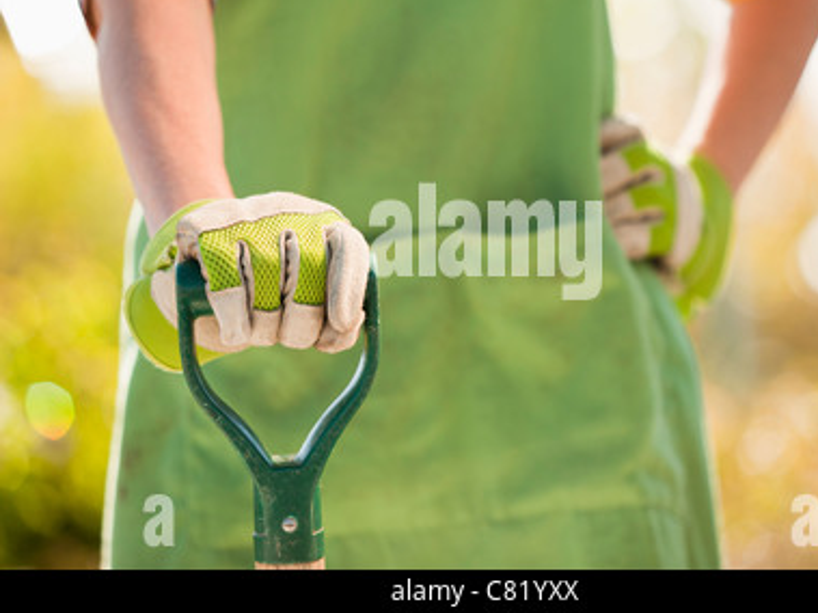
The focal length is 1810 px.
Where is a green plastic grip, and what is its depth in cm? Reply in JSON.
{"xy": [273, 471], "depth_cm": 109.8}
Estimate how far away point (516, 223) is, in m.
1.407
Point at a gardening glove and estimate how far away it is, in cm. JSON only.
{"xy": [253, 279], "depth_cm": 107.7}
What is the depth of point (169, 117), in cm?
119.5
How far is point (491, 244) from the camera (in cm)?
137.2
